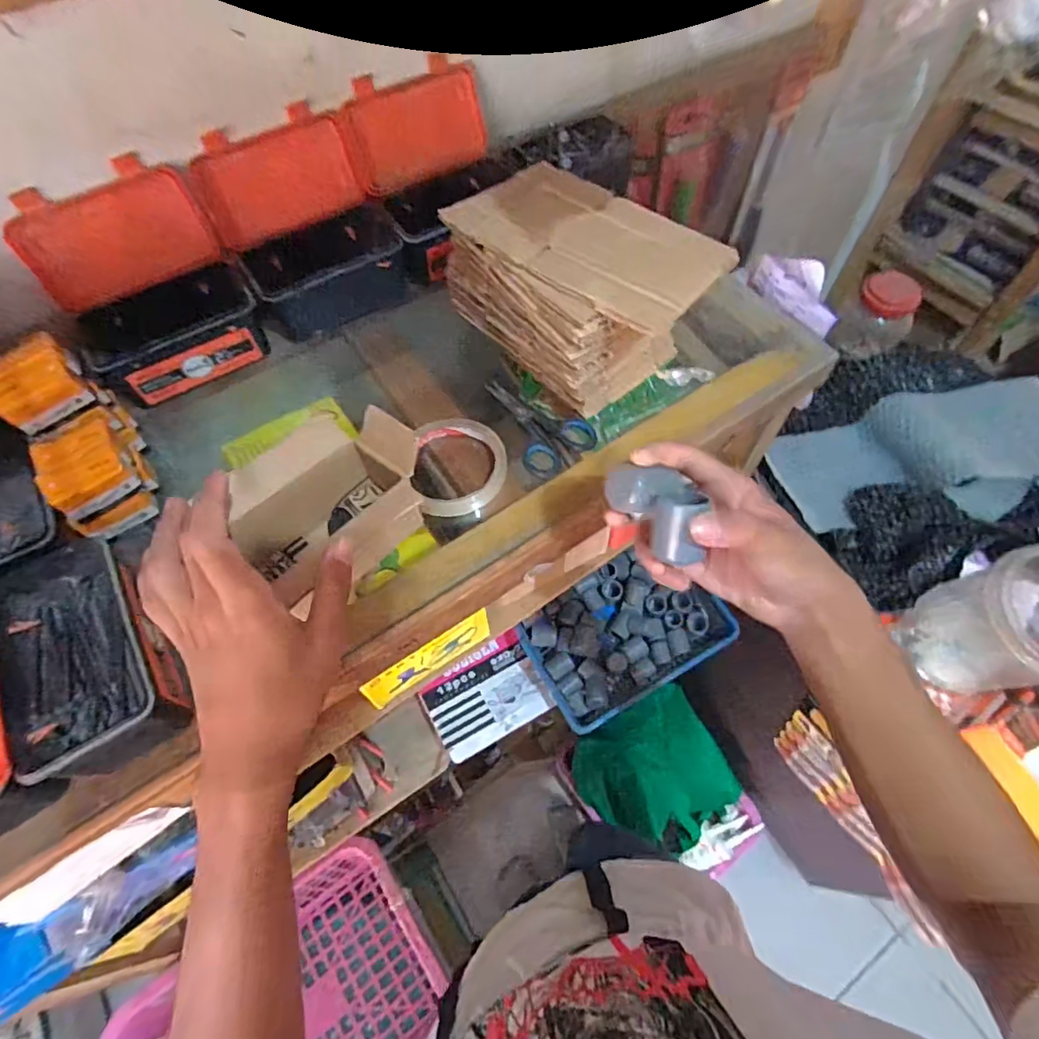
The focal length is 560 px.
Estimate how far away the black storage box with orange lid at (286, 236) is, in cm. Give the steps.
Edges: (211, 132), (320, 337)
True size ~ 22.1 cm
Apparent size = sqrt((320 - 211)**2 + (337 - 132)**2) = 232 px
Distance from the camera = focal length * true size / apparent size = 560 * 22.1 / 232 = 53.3 cm
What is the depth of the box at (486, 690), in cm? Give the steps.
Edges: (434, 730), (533, 669)
True size ~ 17.4 cm
Apparent size = sqrt((533 - 434)**2 + (730 - 669)**2) = 116 px
Distance from the camera = focal length * true size / apparent size = 560 * 17.4 / 116 = 84.0 cm
